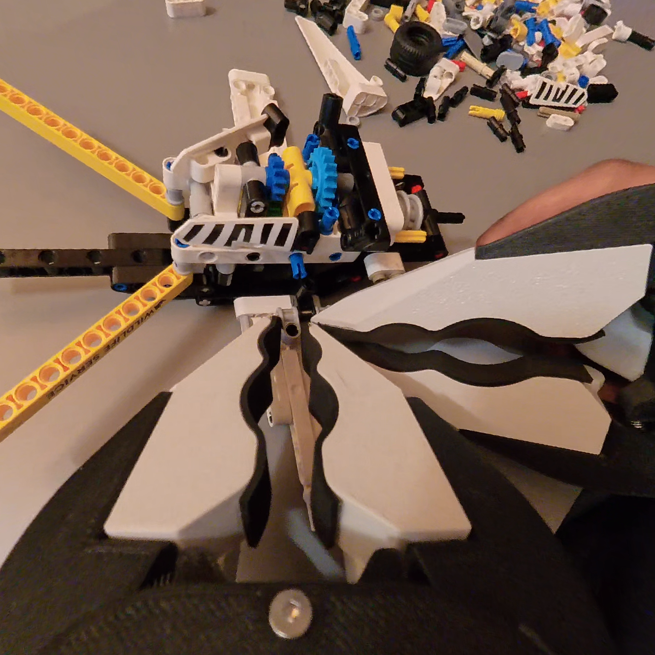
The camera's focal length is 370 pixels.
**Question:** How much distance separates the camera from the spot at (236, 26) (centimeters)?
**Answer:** 24.5 centimetres

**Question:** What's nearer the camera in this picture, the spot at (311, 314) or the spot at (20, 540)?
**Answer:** the spot at (20, 540)

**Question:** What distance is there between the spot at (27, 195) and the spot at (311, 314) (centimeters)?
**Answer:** 14.7 centimetres

